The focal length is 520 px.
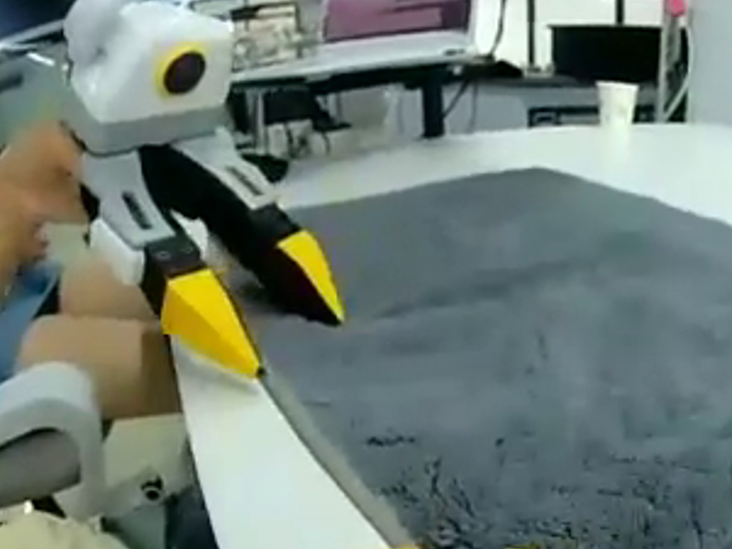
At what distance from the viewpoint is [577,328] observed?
0.680 feet

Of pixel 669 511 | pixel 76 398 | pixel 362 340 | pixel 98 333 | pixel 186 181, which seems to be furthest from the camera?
pixel 98 333

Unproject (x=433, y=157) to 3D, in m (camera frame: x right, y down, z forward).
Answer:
(0.079, -0.143, 0.614)

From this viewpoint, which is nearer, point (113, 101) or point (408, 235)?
point (113, 101)

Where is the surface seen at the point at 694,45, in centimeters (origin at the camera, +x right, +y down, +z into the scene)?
(171.4, -130.8, 220.0)

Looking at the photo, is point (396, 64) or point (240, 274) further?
point (396, 64)

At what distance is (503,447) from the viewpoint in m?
0.148

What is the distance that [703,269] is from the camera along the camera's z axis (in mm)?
249

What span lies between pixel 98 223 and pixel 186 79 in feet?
0.253

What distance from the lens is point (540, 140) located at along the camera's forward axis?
27.86 inches

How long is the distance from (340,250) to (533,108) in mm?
2173

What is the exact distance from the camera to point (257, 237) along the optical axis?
0.805ft

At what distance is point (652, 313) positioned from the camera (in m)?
0.211

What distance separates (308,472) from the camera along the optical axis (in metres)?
0.155

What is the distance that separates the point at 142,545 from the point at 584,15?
14.827ft

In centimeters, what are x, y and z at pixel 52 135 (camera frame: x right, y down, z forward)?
(-17.0, -7.6, 23.4)

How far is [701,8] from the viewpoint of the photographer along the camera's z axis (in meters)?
2.093

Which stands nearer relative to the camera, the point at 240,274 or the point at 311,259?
the point at 311,259

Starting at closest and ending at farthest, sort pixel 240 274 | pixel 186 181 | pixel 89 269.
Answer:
pixel 186 181, pixel 240 274, pixel 89 269

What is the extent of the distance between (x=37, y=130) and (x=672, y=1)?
289.3 centimetres

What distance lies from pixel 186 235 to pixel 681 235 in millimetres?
298

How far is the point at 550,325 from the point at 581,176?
32.7 cm

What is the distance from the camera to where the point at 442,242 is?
1.032 ft
